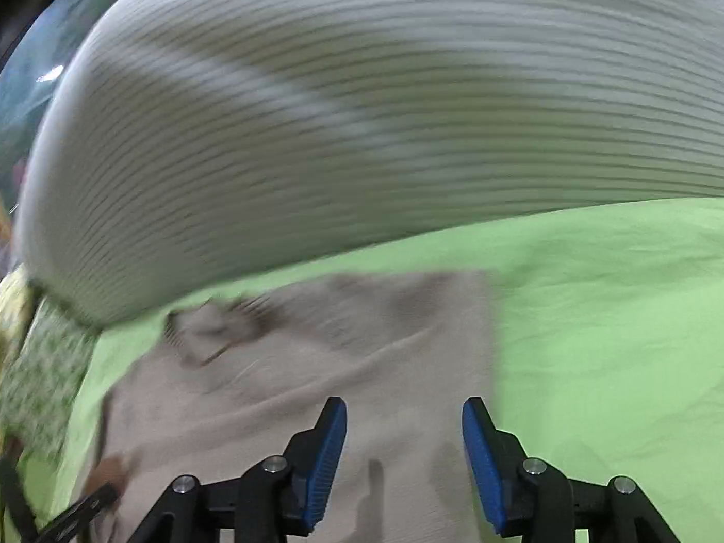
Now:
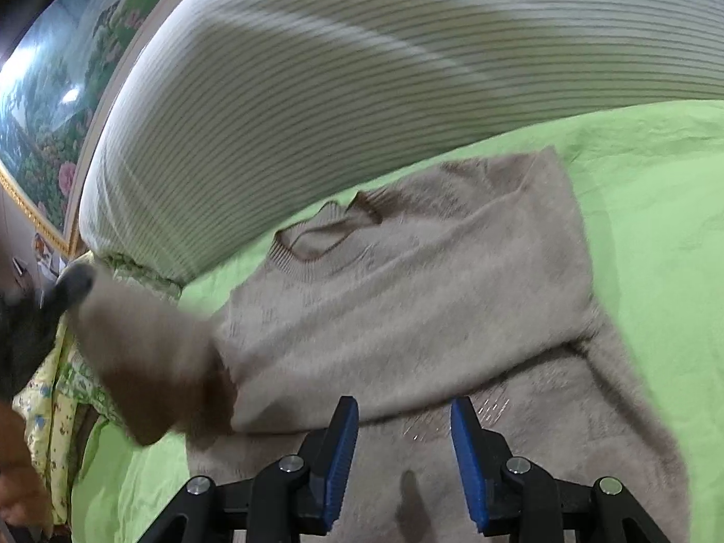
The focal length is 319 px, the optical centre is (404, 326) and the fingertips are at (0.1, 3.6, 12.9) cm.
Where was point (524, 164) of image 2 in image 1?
[443, 291]
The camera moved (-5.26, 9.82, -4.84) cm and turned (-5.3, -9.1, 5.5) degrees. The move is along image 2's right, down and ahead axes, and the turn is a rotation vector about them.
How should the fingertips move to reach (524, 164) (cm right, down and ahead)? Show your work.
In image 1: (443, 291)
Lens distortion: too large to triangulate
Estimated depth ≈ 23.5 cm
Right of the camera ≈ 10.3 cm
Down from the camera ≈ -13.9 cm
Offset = (right, down, depth) - fingertips = (10.3, -13.9, 23.5) - (0.1, 3.6, 12.9) = (10.2, -17.5, 10.6) cm
Would the fingertips close on that exact spot? no
